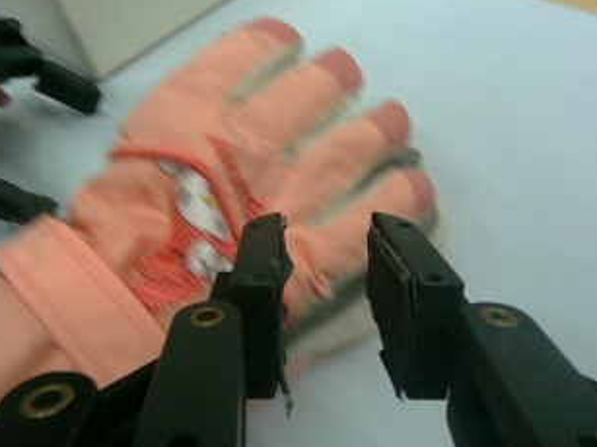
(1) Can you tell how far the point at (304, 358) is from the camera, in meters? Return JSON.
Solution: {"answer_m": 0.190}
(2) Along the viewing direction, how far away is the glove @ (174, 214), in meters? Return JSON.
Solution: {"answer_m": 0.176}
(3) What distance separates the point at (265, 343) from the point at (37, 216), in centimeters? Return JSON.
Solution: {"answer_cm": 20.3}
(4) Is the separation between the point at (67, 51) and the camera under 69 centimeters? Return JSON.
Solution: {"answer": true}
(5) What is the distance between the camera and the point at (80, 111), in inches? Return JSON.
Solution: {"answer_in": 11.8}
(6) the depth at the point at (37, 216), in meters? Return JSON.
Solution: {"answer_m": 0.226}
